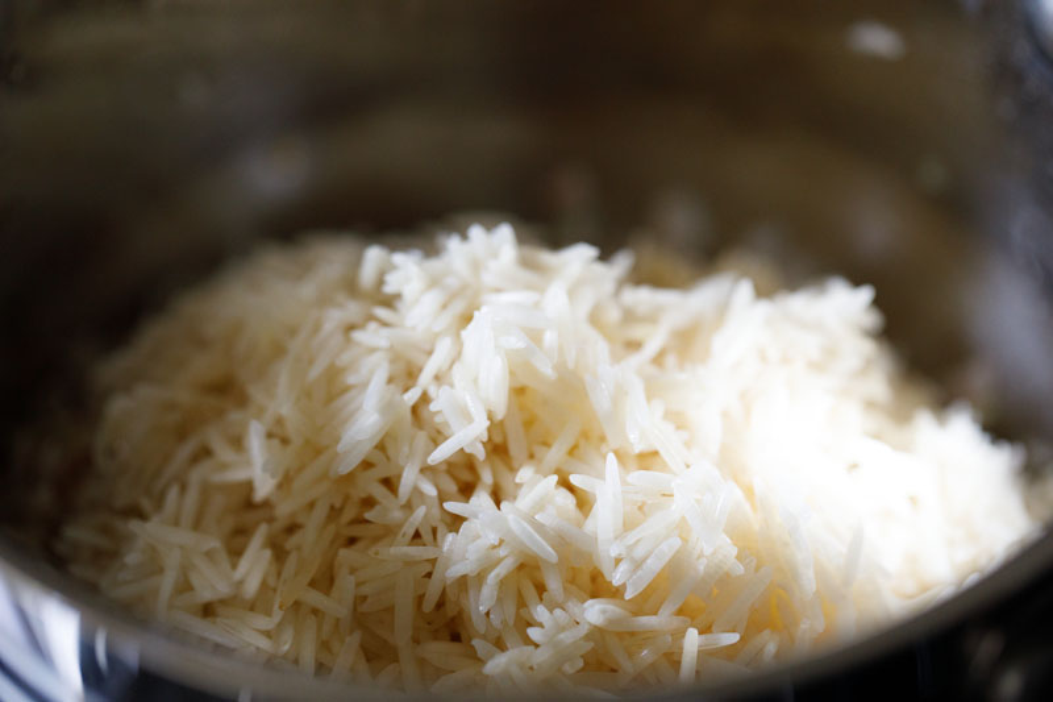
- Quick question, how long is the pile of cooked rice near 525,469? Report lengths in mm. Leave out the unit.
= 130
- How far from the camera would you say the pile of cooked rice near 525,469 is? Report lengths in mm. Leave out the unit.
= 204
